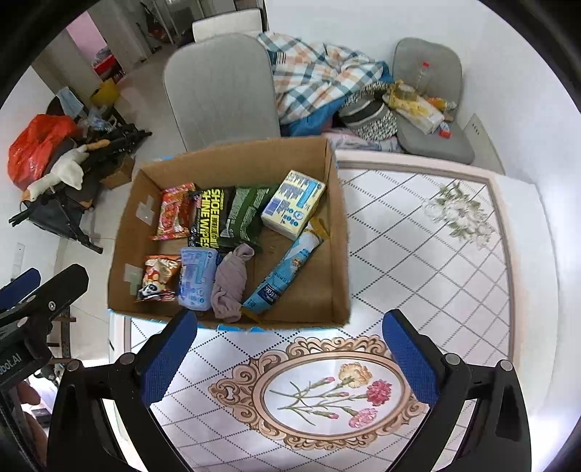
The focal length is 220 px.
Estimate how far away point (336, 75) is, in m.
0.703
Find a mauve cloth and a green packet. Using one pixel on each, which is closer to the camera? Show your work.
Mauve cloth: pixel (228, 285), depth ≈ 31.2 cm
Green packet: pixel (214, 205), depth ≈ 37.7 cm
Depths: 31.2 < 37.7
Closer: mauve cloth
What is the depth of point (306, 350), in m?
0.321
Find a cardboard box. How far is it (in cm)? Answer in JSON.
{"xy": [120, 176], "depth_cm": 134.3}
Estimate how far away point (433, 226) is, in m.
0.357
